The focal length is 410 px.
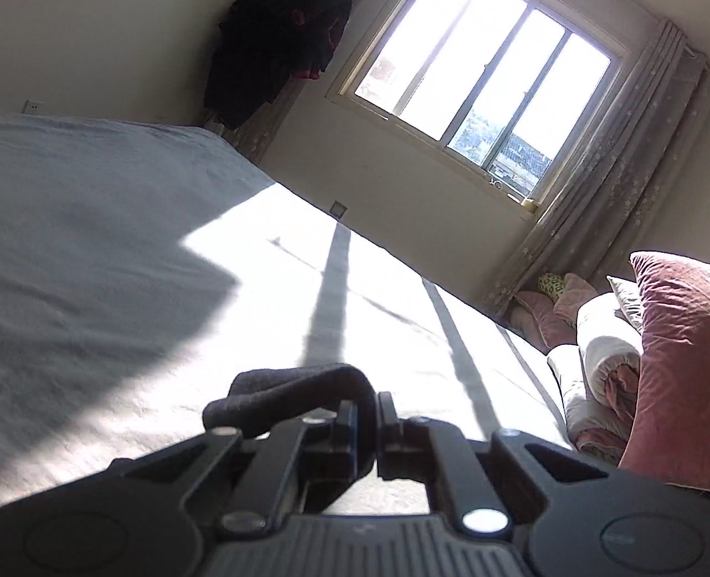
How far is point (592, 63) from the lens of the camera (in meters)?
2.089

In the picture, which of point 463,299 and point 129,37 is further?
point 463,299

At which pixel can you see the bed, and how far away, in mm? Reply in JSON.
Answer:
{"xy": [63, 267], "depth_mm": 396}

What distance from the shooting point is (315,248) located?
39.99 inches

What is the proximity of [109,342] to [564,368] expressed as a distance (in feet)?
3.888

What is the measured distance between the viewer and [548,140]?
2.291 meters

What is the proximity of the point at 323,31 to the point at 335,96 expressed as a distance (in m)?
0.431

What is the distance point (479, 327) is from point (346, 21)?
203.6 cm

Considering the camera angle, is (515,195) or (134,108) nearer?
(134,108)

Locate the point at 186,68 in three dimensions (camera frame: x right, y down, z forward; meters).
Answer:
(-0.900, -1.174, 1.849)

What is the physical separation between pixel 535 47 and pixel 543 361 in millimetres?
2040

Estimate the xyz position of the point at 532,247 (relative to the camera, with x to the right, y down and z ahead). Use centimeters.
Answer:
(97.0, -23.0, 211.8)

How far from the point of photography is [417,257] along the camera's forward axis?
2429 mm

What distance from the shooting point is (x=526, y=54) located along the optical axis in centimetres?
216.7

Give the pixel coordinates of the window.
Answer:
(483, 78)

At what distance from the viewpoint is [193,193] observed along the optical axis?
0.865 meters

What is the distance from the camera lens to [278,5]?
1807 mm

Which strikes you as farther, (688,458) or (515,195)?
(515,195)

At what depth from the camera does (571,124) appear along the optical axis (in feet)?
7.320
